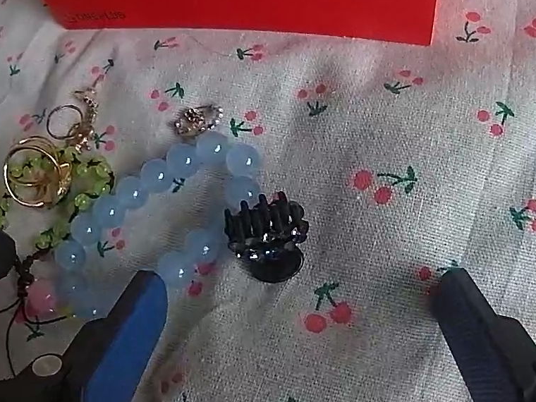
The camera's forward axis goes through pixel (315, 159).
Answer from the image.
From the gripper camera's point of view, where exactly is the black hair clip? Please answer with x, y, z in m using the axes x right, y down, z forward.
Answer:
(-0.012, 0.021, 0.121)
